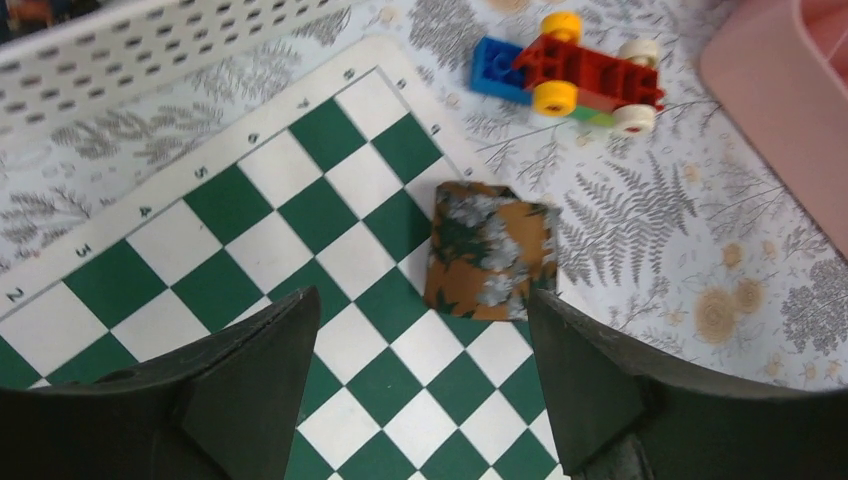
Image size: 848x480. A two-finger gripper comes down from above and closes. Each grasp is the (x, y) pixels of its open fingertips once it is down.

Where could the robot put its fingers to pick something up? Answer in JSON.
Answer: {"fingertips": [[484, 186], [501, 333]]}

